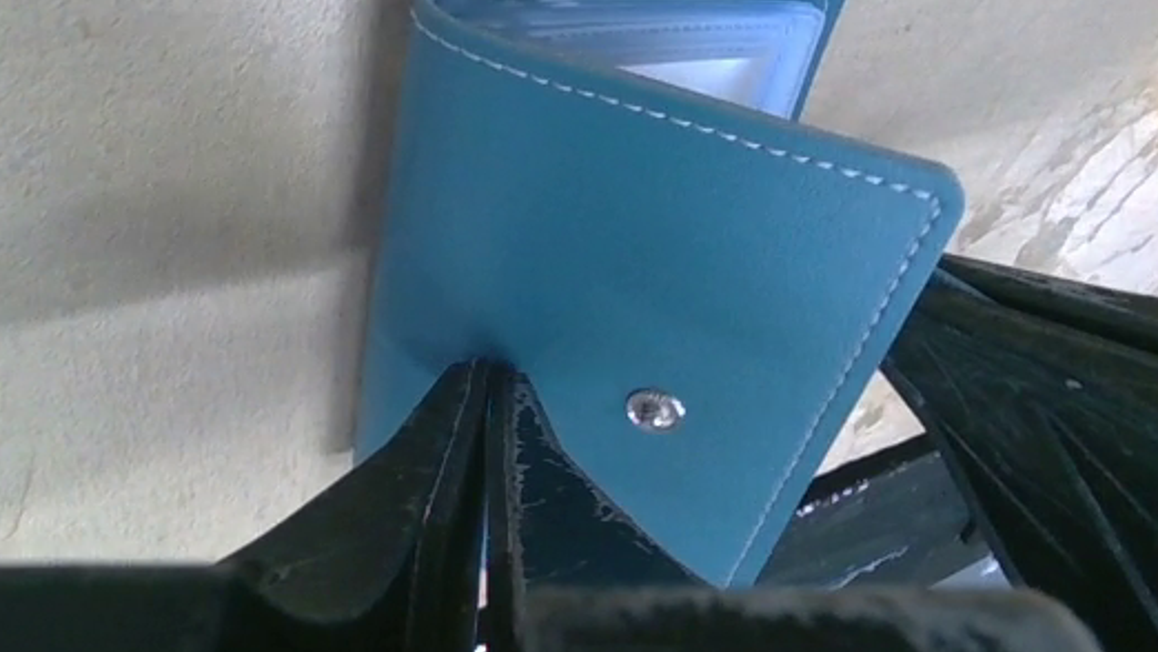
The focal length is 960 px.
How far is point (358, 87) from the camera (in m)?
0.139
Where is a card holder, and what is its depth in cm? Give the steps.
Position in the image: (651, 267)
Opposite edges: (382, 219), (915, 299)
Size in pixels = √((915 - 382)² + (299 - 219)²) = 539 px
Real size ≈ 7.6 cm
Depth = focal length · real size / size in pixels = 960 · 7.6 / 539 = 13.5 cm
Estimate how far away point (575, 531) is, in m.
0.084
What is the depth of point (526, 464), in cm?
10.2
